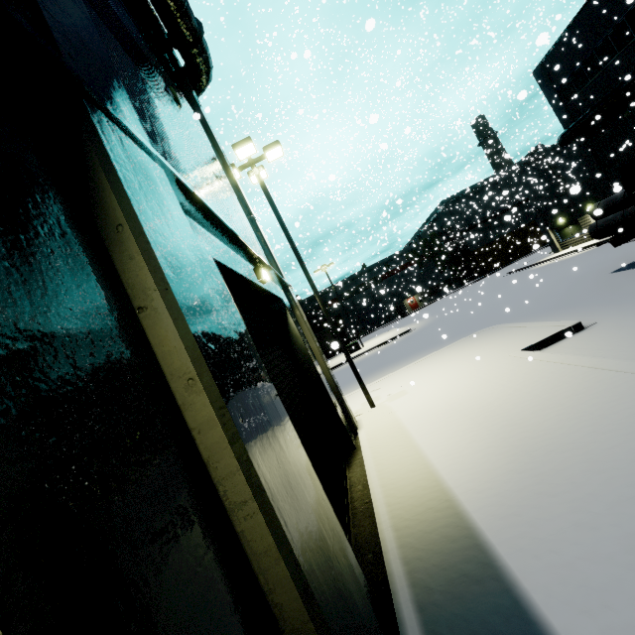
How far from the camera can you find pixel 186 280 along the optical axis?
6.71ft

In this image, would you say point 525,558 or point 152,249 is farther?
point 525,558

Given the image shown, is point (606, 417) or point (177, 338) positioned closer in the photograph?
point (177, 338)

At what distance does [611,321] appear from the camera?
29.2ft

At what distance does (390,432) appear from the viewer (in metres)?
8.12

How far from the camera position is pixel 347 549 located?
3396 mm

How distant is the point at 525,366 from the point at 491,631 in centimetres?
666

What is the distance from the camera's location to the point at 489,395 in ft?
24.3

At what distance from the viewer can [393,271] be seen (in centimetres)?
5853

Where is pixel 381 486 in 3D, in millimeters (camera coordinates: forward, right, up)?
(5840, 1177, -3112)

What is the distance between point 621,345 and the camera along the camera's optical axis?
7.27m

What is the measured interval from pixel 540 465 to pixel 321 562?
392cm

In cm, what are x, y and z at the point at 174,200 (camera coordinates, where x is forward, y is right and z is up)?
(262, -118, 96)

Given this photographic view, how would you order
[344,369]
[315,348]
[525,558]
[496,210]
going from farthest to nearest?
[496,210]
[344,369]
[315,348]
[525,558]

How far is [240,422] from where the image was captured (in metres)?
1.81

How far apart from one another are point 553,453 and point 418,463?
2228 millimetres

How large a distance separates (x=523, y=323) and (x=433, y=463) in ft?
28.9

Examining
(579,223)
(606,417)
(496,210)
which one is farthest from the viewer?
(496,210)

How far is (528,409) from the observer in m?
5.98

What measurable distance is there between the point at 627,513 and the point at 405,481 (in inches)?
120

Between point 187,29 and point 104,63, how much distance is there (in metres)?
10.2

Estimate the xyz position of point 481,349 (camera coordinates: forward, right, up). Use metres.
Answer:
(11.46, 5.93, -1.16)

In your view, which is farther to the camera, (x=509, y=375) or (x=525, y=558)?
(x=509, y=375)
